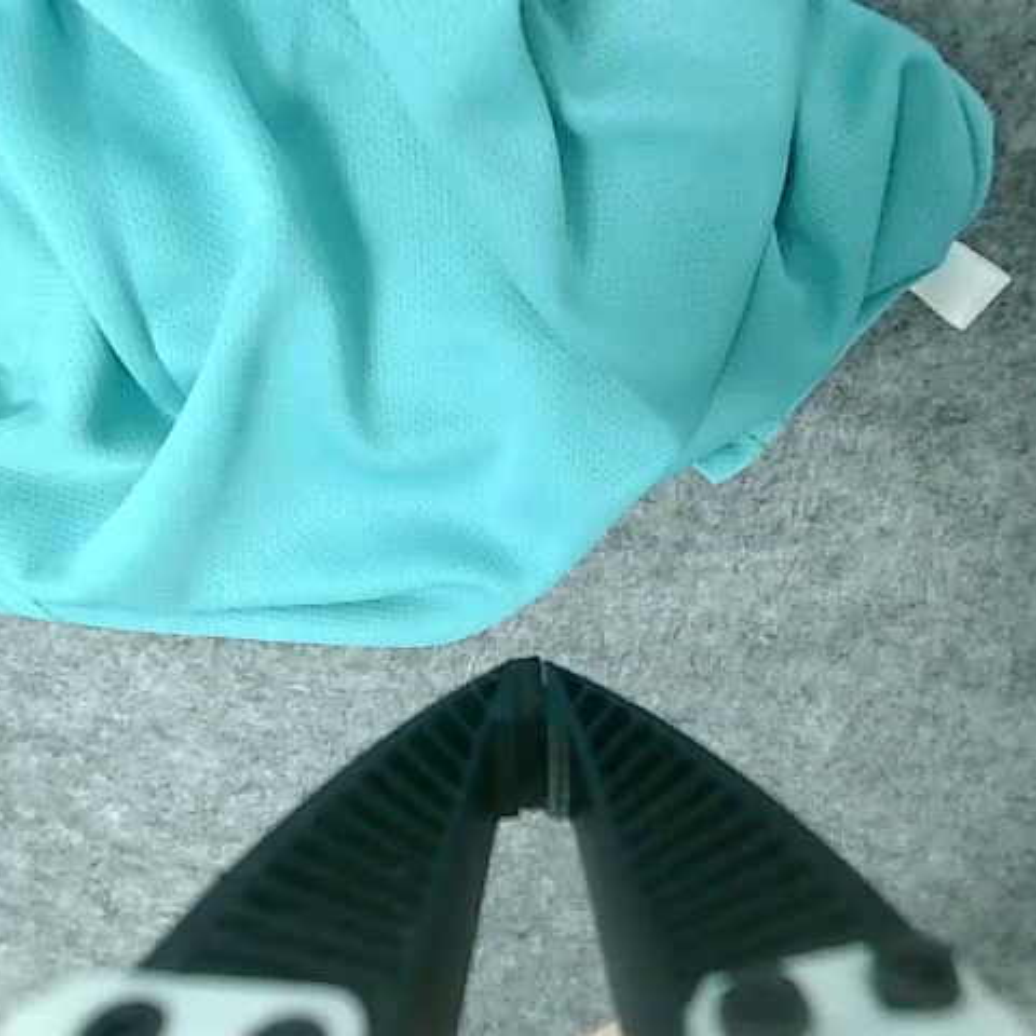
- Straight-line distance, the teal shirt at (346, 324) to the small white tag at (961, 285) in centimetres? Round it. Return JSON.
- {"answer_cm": 11}
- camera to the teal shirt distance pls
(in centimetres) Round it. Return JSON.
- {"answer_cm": 16}
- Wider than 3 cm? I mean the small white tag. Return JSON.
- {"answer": false}
